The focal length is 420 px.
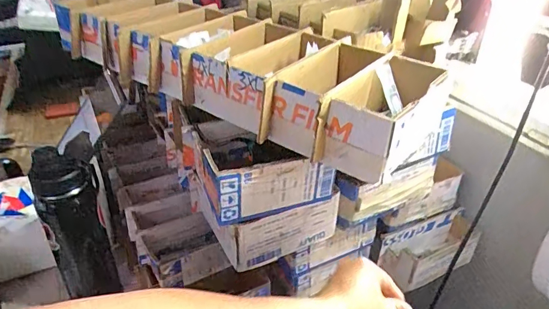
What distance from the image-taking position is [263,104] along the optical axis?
1.474 feet

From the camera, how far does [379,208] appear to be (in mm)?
621

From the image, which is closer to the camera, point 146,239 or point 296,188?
point 296,188

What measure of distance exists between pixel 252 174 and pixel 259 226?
8.8 centimetres

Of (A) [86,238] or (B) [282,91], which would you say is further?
(A) [86,238]

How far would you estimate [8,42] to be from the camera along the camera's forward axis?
2.05 meters

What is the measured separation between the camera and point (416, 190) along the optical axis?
634 millimetres

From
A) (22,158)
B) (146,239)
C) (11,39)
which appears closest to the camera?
(146,239)

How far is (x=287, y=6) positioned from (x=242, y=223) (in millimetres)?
485

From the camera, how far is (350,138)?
1.389 feet

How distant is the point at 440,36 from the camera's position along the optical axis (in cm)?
72.5

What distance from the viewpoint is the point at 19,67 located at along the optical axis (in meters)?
1.86

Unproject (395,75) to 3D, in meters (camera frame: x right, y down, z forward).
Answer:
(0.154, -0.101, 0.530)

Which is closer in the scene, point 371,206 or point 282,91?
point 282,91

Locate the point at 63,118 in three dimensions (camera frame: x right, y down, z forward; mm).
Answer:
(-686, -116, 1352)

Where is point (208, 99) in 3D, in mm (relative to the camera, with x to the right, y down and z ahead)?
(-88, -73, 551)

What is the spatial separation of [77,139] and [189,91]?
33.1 centimetres

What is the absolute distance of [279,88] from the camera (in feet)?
1.54

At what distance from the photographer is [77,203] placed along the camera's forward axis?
0.59 metres

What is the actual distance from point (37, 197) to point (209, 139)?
0.25m

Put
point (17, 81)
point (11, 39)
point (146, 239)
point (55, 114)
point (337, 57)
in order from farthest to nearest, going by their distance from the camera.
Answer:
1. point (11, 39)
2. point (17, 81)
3. point (55, 114)
4. point (146, 239)
5. point (337, 57)

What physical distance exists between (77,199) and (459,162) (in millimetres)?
628

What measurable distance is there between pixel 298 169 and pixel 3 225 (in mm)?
523
